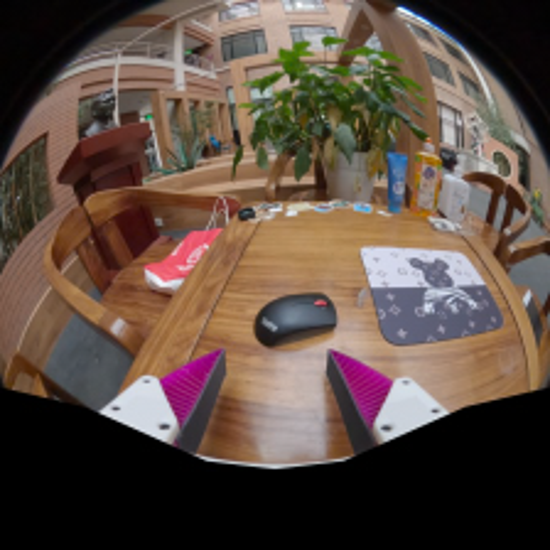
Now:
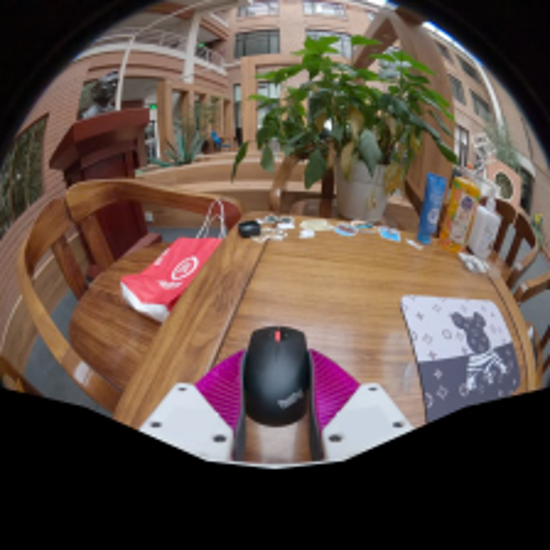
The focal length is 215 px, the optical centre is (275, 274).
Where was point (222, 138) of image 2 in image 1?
[220, 141]
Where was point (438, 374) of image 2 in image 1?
[391, 297]
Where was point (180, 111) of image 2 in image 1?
[176, 119]
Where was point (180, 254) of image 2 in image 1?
[193, 244]
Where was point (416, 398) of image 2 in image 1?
[369, 312]
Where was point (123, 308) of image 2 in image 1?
[146, 292]
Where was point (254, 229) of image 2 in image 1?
[250, 214]
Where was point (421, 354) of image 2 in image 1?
[374, 283]
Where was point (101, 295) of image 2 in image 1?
[125, 287]
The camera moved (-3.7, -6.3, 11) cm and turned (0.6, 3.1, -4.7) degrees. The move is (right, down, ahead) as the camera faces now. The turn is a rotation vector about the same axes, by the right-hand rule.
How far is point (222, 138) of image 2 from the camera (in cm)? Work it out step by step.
In image 1: (220, 141)
Lens distortion: too large to triangulate
Depth ~ 543.4 cm
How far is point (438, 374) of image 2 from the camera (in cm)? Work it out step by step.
In image 1: (391, 297)
Lens distortion: too large to triangulate
Depth ~ 16.2 cm
